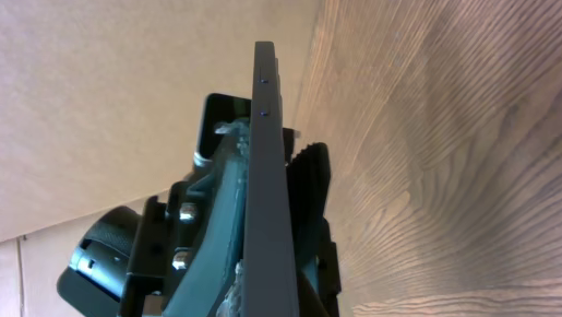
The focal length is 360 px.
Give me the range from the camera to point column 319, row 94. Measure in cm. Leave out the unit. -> 52
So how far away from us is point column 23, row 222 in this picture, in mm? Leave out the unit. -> 670
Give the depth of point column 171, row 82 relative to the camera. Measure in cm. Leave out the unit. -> 49
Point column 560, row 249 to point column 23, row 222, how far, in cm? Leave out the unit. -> 81
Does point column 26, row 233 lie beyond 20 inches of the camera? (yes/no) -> yes
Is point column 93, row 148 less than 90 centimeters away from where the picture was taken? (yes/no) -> yes
